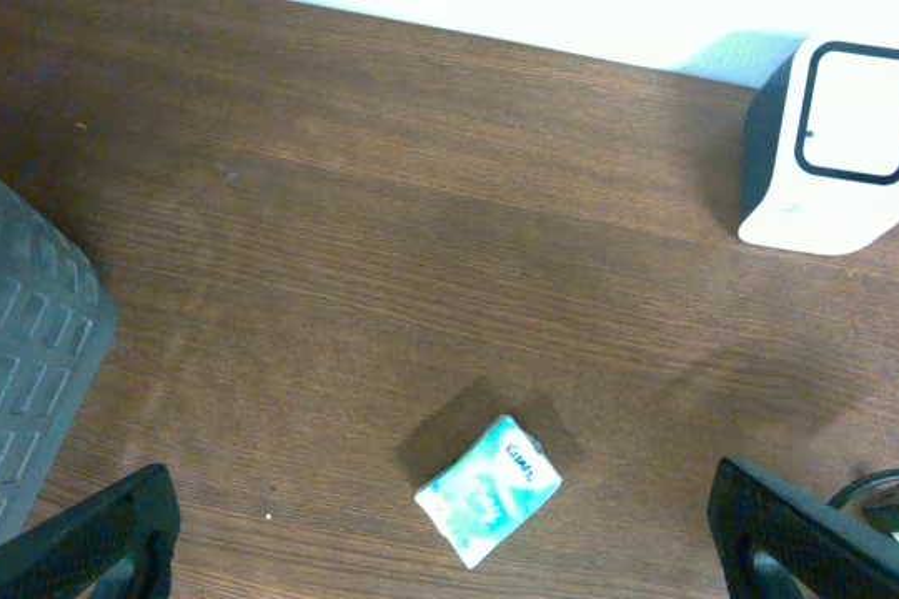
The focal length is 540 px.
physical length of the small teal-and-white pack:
7.7 cm
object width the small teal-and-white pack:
5.1 cm
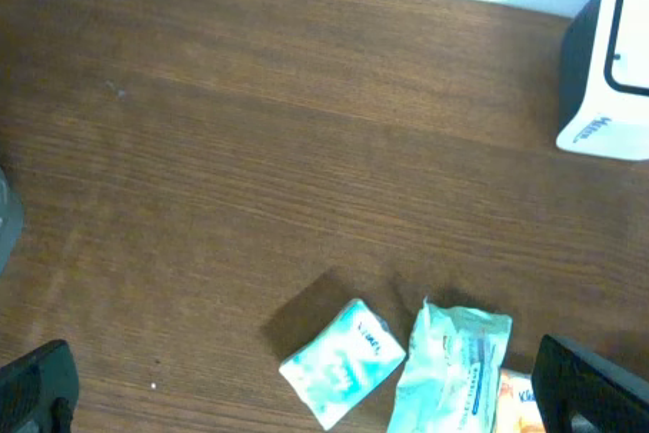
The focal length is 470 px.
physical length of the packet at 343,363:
7.7 cm
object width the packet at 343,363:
5.1 cm
